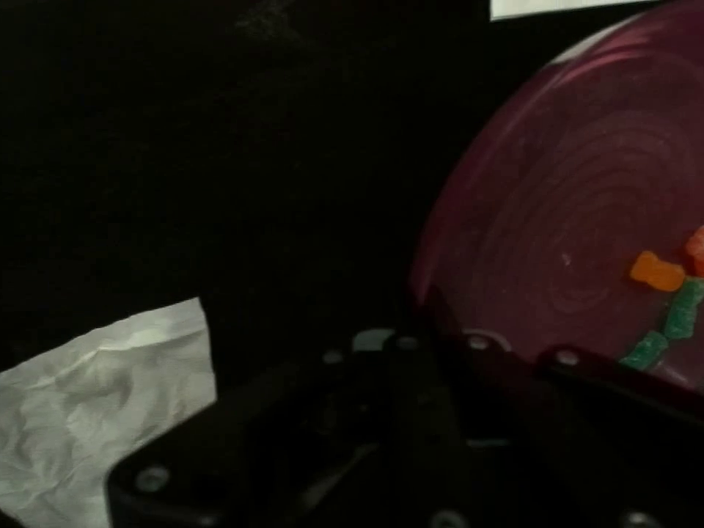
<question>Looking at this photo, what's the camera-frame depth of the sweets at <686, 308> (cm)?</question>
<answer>24.2</answer>
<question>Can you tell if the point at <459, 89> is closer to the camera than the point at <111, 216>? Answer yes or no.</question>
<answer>no</answer>
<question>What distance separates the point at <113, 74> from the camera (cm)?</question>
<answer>26.7</answer>
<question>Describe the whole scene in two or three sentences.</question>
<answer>A dark gripper reaches in from the bottom of the view over a black surface. On the right is part of a round pinkish-red dish holding a few small orange, red and green candies. A crumpled white sheet lies at the lower left, and the edge of another white item shows at the top.</answer>
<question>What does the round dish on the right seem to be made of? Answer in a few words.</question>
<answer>Translucent plastic</answer>
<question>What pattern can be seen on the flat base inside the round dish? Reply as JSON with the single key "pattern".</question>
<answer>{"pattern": "concentric rings"}</answer>
